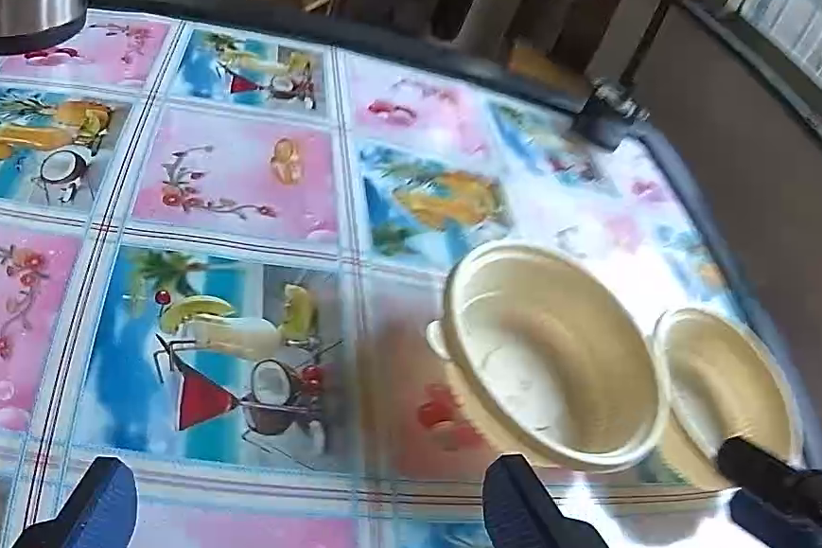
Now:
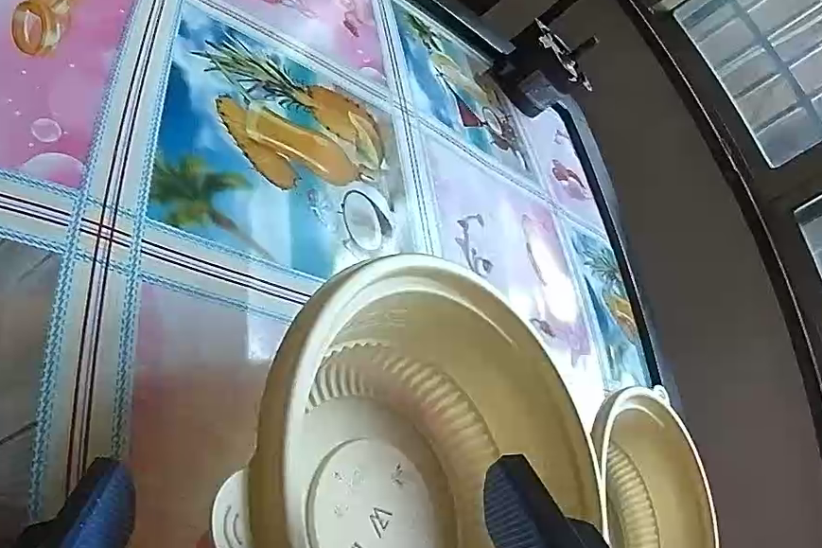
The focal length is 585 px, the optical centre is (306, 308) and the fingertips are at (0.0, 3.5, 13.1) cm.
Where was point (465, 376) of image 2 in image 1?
[558, 308]
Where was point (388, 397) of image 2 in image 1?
[517, 326]
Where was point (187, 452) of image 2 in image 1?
[415, 350]
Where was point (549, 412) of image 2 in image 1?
[616, 322]
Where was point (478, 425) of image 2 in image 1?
[573, 336]
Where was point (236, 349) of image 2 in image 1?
[430, 308]
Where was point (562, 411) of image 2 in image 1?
[625, 323]
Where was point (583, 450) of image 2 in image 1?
[642, 340]
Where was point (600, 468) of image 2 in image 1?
[661, 353]
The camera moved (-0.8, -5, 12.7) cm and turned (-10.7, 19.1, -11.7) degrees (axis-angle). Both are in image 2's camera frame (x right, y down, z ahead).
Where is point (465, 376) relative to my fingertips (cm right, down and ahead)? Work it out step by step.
In image 1: (558, 308)
Lens distortion: too large to triangulate
Estimated depth ≈ 20.6 cm
Right of the camera ≈ 5.8 cm
Down from the camera ≈ 2.4 cm
From the fingertips = (right, down, depth) − fingertips = (5.8, 2.4, 20.6) − (0.0, 3.5, 13.1) = (5.8, -1.1, 7.5) cm
Is that point where the fingertips would close? no
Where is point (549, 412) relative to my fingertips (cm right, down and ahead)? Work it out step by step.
In image 1: (616, 322)
Lens distortion: too large to triangulate
Estimated depth ≈ 20.0 cm
Right of the camera ≈ 8.9 cm
Down from the camera ≈ 3.8 cm
From the fingertips = (right, down, depth) − fingertips = (8.9, 3.8, 20.0) − (0.0, 3.5, 13.1) = (8.9, 0.3, 6.9) cm
Is that point where the fingertips would close? no
